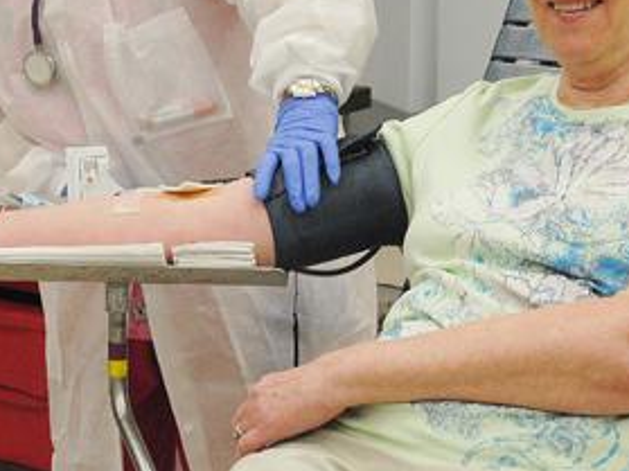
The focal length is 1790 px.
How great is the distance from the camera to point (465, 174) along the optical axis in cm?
171

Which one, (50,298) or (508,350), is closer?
(508,350)

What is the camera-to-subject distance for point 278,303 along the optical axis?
88.6 inches

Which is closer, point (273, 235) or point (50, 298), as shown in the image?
point (273, 235)

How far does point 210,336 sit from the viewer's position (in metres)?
2.23

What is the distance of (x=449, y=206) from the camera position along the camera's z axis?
1.70m

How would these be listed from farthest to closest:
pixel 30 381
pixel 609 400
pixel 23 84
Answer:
pixel 30 381 > pixel 23 84 > pixel 609 400

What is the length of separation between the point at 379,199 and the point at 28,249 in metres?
0.35

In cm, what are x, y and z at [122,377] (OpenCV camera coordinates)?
(-19, 14, 178)

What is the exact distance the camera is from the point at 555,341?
1.51 m

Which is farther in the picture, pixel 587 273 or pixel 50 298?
pixel 50 298

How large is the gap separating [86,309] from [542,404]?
0.92 meters

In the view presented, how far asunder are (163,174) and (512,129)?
59cm

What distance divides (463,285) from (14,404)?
47.0 inches

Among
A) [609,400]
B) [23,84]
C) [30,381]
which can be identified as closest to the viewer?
[609,400]

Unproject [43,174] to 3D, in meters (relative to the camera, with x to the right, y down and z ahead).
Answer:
(-0.33, -0.07, 2.16)

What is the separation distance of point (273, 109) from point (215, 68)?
0.09 m

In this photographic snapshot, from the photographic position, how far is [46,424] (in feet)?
8.73

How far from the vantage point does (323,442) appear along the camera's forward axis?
1.61m

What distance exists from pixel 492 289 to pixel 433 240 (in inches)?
3.2

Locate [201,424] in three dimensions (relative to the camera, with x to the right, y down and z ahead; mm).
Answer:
(-143, 239, 2279)

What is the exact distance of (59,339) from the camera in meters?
2.36

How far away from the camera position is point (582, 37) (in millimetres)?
1647
